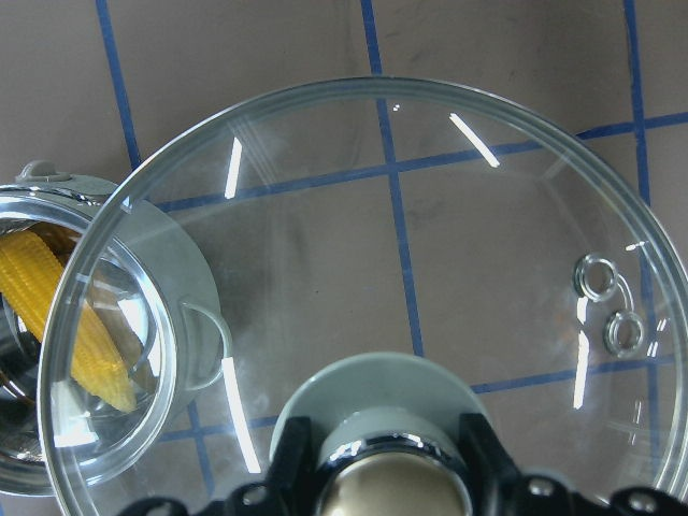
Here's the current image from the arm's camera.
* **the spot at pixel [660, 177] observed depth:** 0.47m
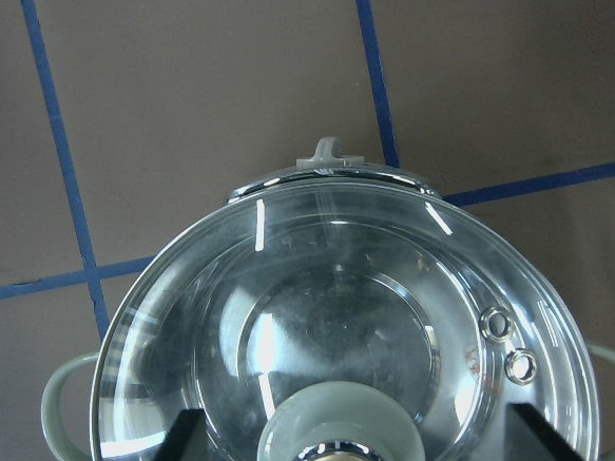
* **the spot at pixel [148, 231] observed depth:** 0.37m
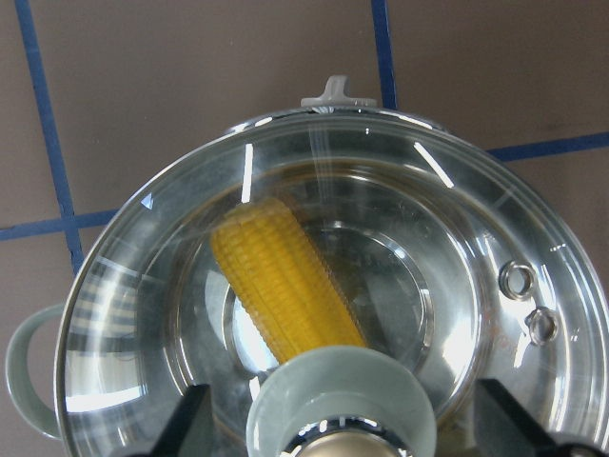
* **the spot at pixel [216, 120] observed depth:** 0.31m
